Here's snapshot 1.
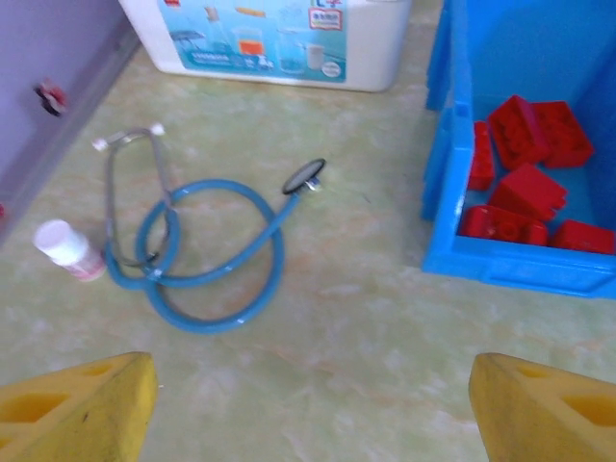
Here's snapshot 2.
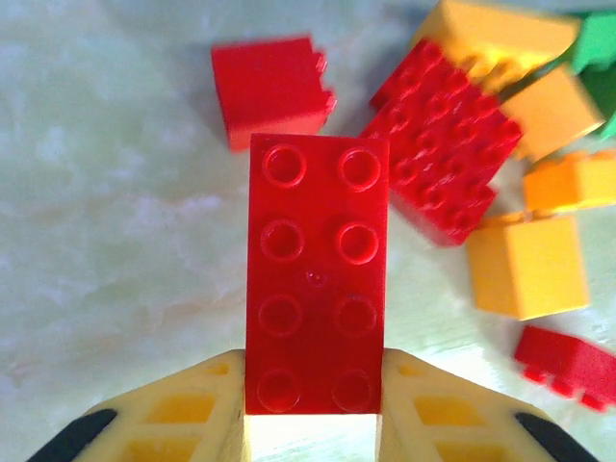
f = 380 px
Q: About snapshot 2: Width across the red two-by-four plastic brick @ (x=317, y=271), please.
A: 30mm
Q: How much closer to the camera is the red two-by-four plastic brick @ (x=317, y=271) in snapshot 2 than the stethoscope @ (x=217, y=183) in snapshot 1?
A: 260mm
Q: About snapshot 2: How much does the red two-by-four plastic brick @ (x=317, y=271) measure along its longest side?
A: 61mm
